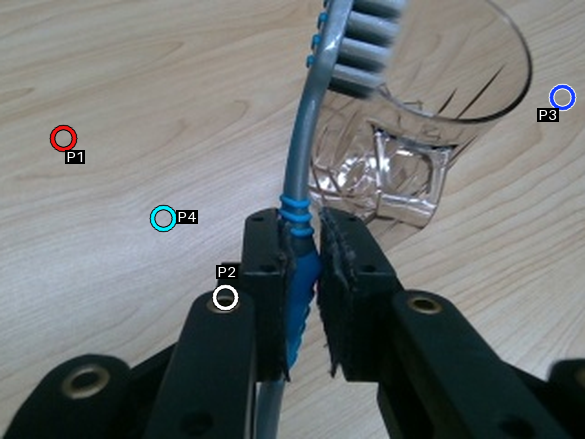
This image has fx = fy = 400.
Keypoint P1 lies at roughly 219 mm from the camera.
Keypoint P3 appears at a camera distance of 305 mm.
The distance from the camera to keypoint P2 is 73 mm.
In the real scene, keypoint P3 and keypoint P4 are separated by 297 mm, point to point.
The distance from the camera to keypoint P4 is 212 mm.
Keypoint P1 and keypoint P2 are 200 mm apart.
